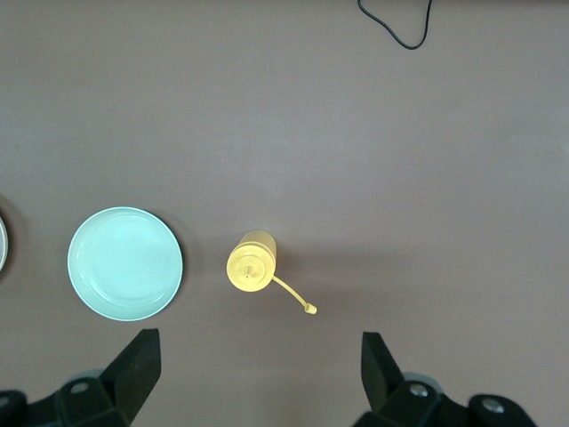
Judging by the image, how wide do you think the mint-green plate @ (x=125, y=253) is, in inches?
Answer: 7.7
